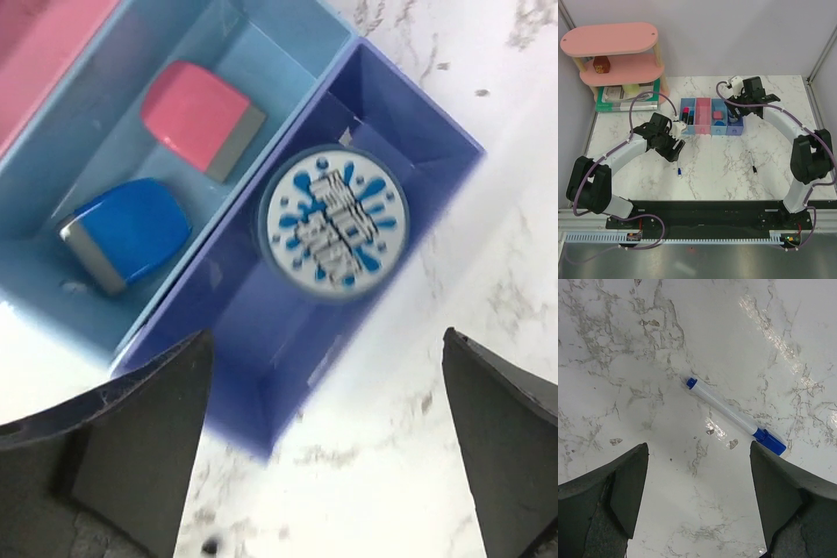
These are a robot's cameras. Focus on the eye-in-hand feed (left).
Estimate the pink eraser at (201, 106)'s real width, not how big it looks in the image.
53 mm
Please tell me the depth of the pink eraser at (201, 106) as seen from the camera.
217 mm
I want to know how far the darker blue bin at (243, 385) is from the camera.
249 mm
